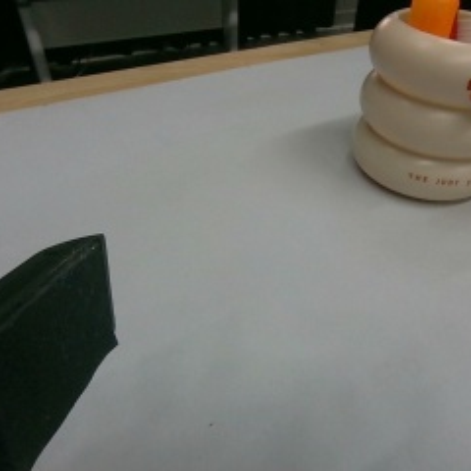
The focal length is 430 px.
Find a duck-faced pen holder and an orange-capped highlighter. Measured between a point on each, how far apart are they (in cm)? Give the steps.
Duck-faced pen holder: pixel (446, 87), depth: about 22.8 cm
Orange-capped highlighter: pixel (432, 18), depth: about 23.1 cm
Gap across the image: about 3.9 cm
Depth gap = 23.1 - 22.8 = 0.3 cm
Total distance = sqrt(gap across the image^2 + depth gap^2) = sqrt(3.9^2 + 0.3^2) = 3.9 cm
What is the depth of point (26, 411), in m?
0.06
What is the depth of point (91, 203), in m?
0.26
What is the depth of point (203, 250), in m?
0.23
